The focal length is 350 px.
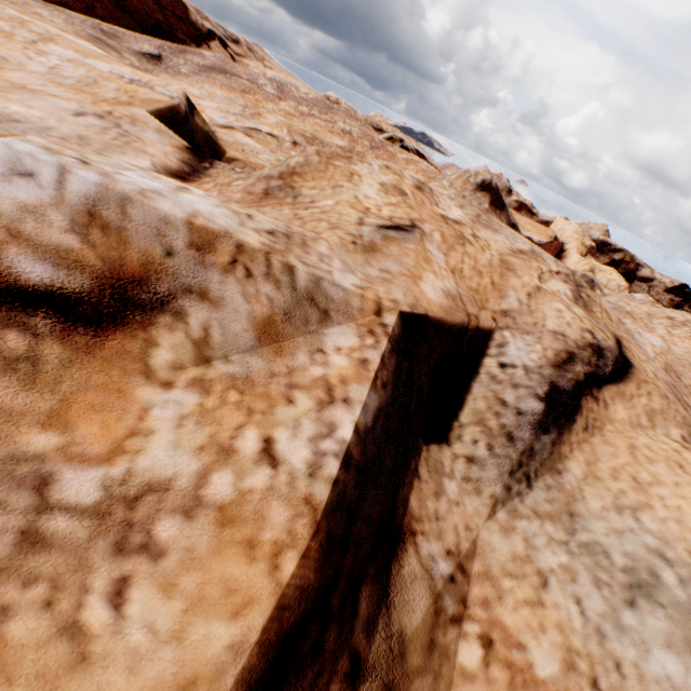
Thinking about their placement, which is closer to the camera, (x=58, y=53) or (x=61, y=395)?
(x=61, y=395)

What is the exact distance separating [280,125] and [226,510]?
1940cm

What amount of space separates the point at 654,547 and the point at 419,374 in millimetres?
3418

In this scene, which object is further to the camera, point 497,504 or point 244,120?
point 244,120

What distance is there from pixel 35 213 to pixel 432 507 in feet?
15.4

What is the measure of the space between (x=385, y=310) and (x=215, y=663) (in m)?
3.26

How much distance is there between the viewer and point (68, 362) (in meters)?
2.61

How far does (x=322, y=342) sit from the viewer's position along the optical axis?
11.6 ft

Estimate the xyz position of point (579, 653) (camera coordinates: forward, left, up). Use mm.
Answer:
(3498, -2367, -3121)

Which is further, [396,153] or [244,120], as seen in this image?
[396,153]

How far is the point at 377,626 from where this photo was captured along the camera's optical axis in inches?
108

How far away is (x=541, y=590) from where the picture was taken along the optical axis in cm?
385

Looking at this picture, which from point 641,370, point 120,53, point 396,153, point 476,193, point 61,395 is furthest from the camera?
point 396,153

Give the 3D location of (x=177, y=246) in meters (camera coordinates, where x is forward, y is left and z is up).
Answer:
(3.29, 1.60, 0.94)

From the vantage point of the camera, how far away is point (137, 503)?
7.55ft

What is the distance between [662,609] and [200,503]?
4.93 m

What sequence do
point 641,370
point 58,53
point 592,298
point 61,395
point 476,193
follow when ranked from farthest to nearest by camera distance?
point 476,193, point 58,53, point 592,298, point 641,370, point 61,395

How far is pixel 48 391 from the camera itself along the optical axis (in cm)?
247

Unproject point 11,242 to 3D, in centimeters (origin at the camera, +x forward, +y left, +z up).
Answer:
(270, 261, 80)

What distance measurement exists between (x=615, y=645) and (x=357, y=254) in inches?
202

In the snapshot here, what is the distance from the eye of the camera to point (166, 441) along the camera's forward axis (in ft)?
8.54

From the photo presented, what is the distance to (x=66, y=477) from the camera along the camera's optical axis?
91.2 inches

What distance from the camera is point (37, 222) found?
9.34 feet
